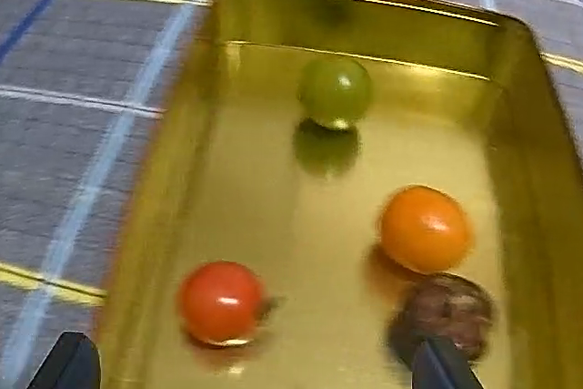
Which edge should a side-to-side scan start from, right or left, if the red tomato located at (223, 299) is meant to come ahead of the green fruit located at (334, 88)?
Left.
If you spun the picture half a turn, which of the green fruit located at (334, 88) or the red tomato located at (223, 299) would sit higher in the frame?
The red tomato.
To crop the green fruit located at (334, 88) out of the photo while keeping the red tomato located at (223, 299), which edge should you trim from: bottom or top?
Top.
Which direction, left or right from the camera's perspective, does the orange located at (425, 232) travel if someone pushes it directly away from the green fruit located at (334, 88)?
Right.
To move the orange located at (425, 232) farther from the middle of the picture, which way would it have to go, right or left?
Right.
